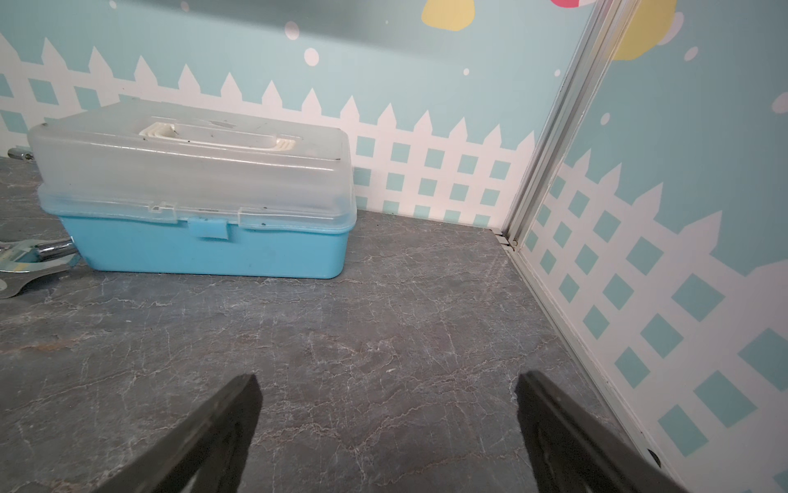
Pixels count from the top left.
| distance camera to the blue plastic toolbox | 24.3 cm |
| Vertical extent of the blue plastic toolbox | 13.0 cm |
